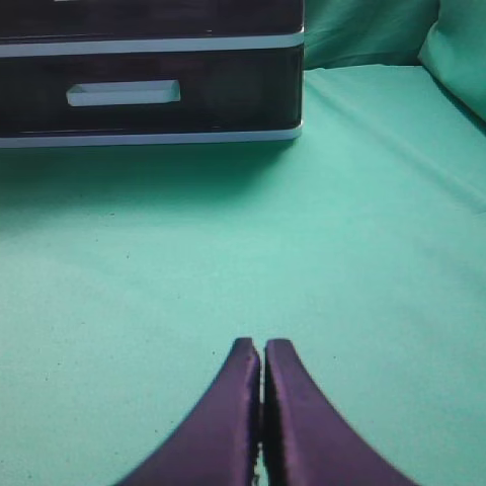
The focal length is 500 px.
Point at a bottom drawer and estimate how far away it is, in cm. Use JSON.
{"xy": [218, 95], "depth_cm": 49.2}
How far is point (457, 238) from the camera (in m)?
0.374
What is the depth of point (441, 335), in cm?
30.2
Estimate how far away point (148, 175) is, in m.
0.471
